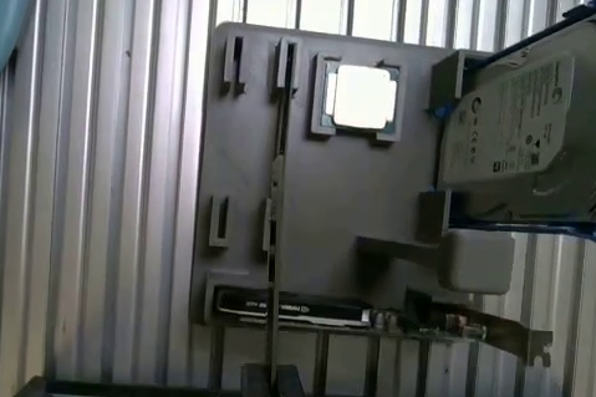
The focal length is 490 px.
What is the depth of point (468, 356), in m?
0.38
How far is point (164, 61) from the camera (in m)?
0.35
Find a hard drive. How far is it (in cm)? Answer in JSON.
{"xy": [534, 153], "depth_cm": 25.8}
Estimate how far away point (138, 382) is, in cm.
35.6
